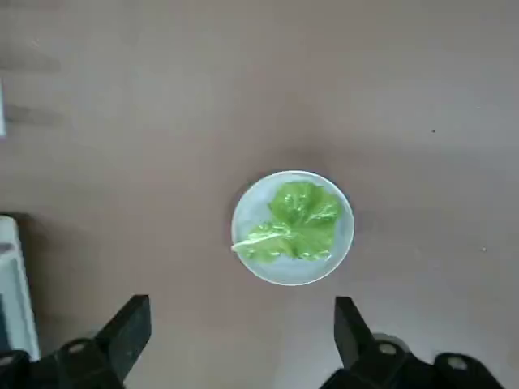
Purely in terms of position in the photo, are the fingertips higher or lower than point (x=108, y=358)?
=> higher
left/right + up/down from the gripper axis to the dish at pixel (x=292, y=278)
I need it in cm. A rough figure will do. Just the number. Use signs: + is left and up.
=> [-5, -12]
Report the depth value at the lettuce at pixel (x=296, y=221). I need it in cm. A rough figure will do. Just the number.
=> 48
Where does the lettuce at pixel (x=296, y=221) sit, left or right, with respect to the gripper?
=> right
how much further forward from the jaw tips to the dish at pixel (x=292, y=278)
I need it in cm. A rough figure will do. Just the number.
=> 34
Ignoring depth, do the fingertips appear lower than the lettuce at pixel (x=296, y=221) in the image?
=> yes
